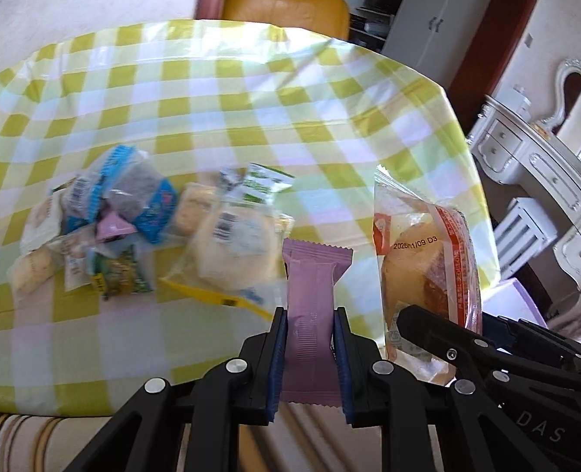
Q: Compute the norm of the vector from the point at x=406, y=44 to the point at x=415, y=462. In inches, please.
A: 96.2 in.
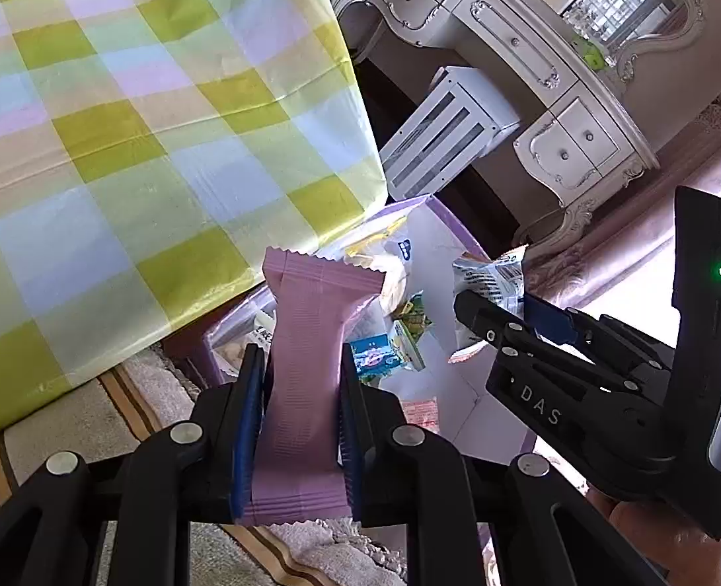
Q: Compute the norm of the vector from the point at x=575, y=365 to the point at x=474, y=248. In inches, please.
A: 11.4 in.
